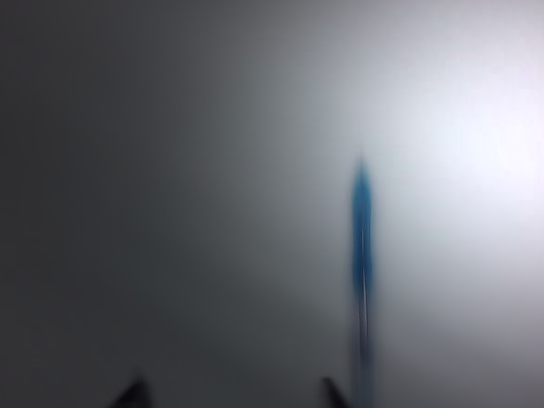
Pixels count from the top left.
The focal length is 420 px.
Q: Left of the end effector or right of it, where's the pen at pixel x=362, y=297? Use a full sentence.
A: Compared with the jaws, the pen at pixel x=362, y=297 is off to the right.
